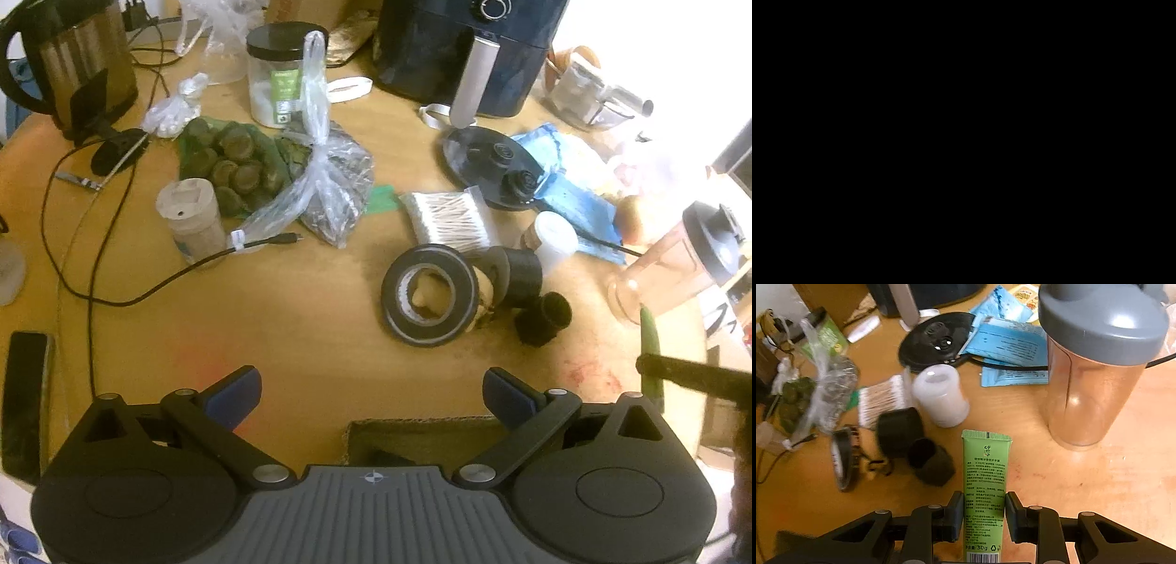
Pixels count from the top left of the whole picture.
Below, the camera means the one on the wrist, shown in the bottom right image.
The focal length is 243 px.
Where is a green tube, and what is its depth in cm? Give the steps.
Location: (985, 482)
Edge pixels: (963, 496), (1004, 497)
Apparent size = sqrt((1004 - 963)**2 + (497 - 496)**2) = 41 px
Physical size ~ 2.2 cm
Distance from the camera = focal length * physical size / apparent size = 243 * 2.2 / 41 = 13.0 cm
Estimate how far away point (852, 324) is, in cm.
41.9
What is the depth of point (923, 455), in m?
0.234
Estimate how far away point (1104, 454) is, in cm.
21.3
